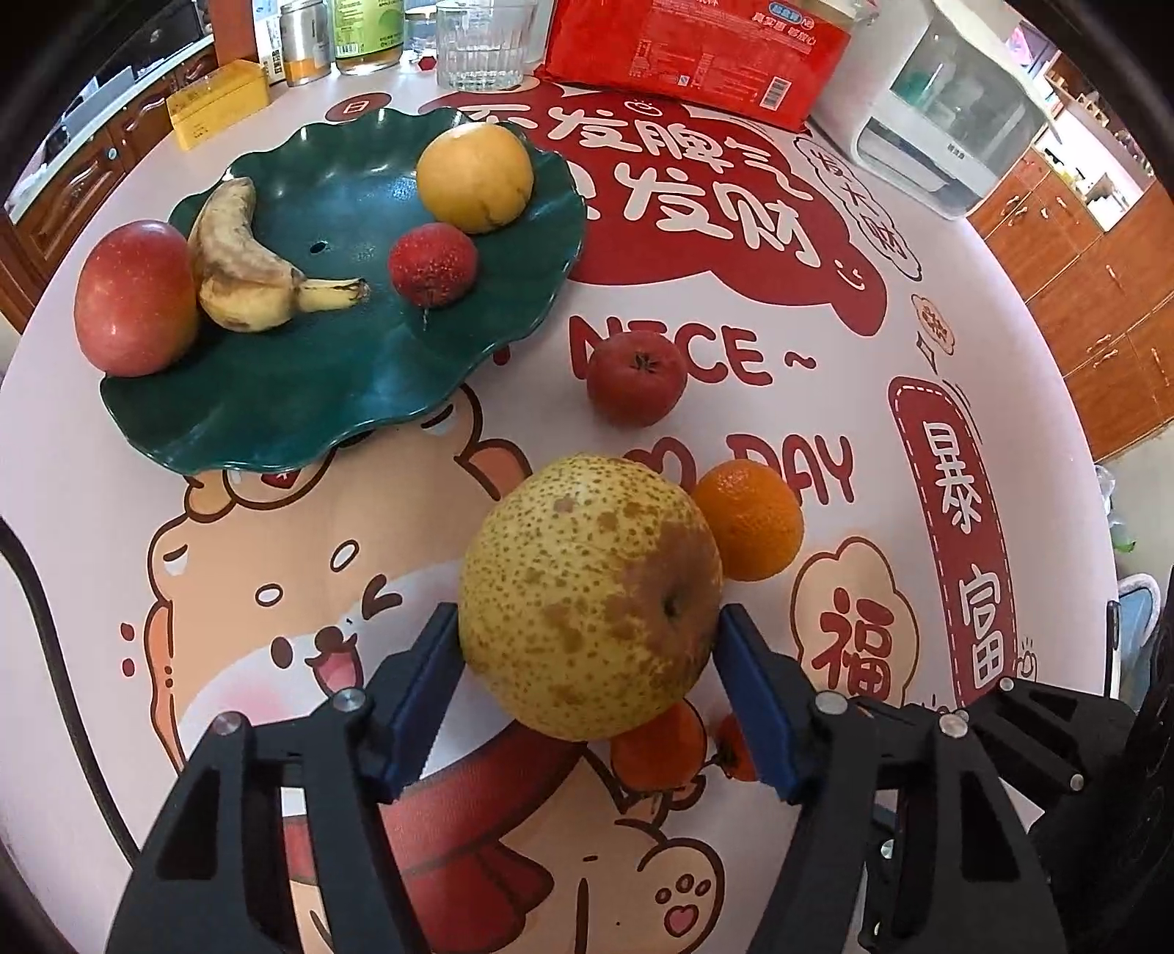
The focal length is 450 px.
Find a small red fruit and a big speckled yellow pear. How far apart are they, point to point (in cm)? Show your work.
Small red fruit: pixel (636, 378), depth ≈ 14.3 cm
Big speckled yellow pear: pixel (587, 599), depth ≈ 8.6 cm
Gap in the image plane ≈ 6.1 cm
Depth gap = 14.3 - 8.6 = 5.7 cm
Straight-line distance = √(gap in the image plane² + depth gap²) = √(6.1² + 5.7²) = 8.3 cm
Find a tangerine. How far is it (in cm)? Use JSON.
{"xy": [751, 517], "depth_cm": 12.6}
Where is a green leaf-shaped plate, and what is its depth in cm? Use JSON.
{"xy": [352, 366], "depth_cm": 14.6}
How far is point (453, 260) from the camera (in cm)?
14.2
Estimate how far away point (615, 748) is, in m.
0.116
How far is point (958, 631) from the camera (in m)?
0.171
